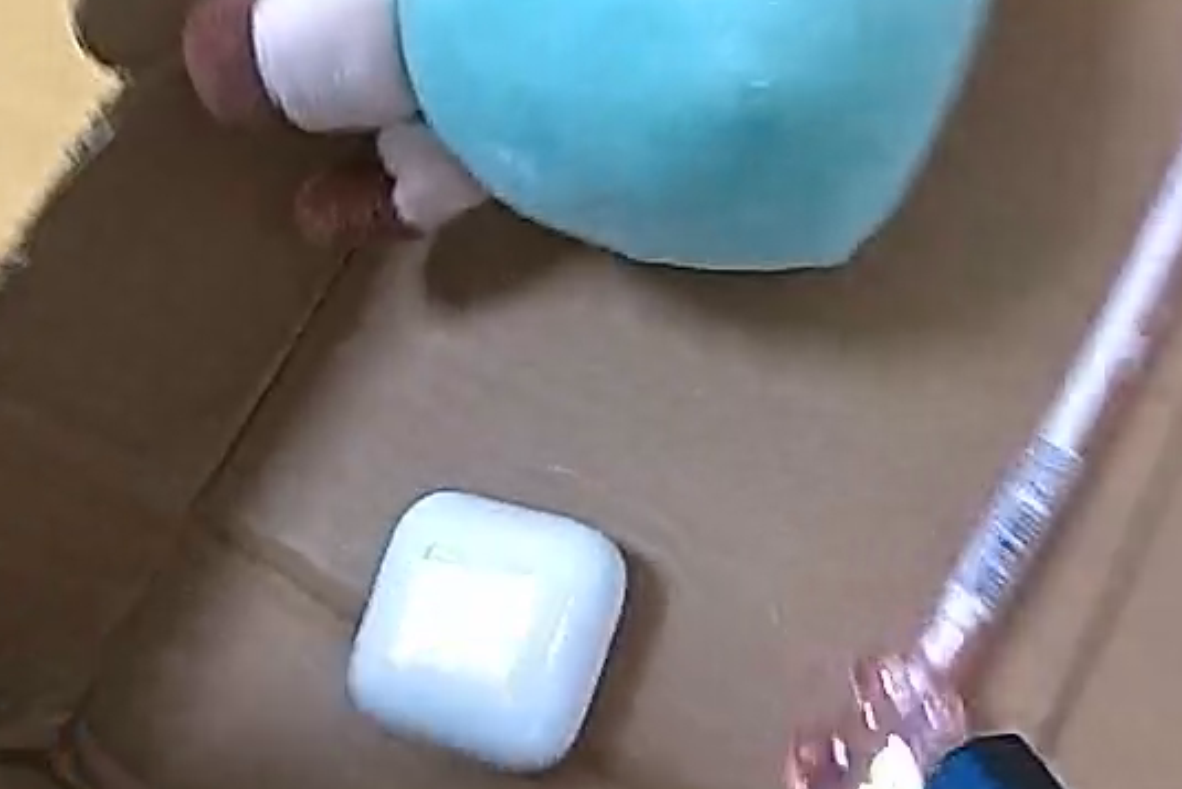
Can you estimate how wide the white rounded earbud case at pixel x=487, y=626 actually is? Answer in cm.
4.7 centimeters
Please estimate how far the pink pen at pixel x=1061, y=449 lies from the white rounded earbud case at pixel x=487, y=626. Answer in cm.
11.0 centimeters
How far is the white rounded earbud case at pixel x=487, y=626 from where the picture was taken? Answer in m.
0.239 meters
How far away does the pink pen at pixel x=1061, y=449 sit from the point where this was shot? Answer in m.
0.228 meters
